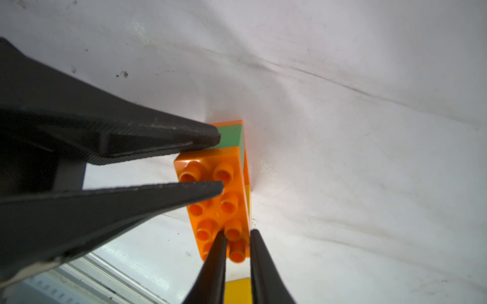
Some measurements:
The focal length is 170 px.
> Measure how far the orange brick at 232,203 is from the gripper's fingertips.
around 2.9 centimeters
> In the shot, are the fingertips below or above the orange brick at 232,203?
below
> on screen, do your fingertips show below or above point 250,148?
below
